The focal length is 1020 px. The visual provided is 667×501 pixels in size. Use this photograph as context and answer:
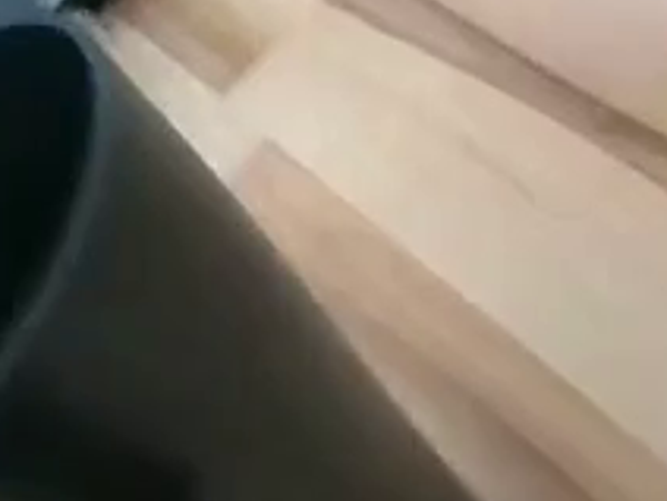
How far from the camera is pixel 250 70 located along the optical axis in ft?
1.076

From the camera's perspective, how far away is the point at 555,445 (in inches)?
8.18

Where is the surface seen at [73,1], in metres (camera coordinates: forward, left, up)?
(0.387, 0.099, 0.094)

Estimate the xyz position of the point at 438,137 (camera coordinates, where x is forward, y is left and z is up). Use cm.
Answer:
(27.1, -2.5, 2.8)

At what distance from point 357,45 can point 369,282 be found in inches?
3.31

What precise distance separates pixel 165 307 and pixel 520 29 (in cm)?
19.5

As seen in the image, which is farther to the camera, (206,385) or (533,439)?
(533,439)

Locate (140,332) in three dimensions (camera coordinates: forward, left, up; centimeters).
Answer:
(10.1, 2.0, -0.8)

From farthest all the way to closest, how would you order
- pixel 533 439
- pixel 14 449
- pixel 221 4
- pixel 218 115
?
1. pixel 221 4
2. pixel 218 115
3. pixel 533 439
4. pixel 14 449

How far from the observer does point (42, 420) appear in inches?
3.68

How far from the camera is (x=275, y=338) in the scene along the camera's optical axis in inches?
4.76

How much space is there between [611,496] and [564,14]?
0.420 feet

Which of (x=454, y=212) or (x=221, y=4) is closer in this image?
(x=454, y=212)

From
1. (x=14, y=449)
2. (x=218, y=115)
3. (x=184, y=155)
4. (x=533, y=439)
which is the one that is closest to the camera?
(x=14, y=449)

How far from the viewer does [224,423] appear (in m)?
0.112

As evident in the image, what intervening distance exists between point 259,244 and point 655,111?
0.466 feet

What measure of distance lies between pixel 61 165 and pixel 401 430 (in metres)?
0.062

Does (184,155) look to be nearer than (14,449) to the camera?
No

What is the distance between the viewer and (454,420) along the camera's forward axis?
0.222 meters

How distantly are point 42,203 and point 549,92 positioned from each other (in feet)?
0.498

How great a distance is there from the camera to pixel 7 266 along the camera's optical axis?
5.78 inches

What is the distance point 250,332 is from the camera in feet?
0.381

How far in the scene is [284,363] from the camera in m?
0.122
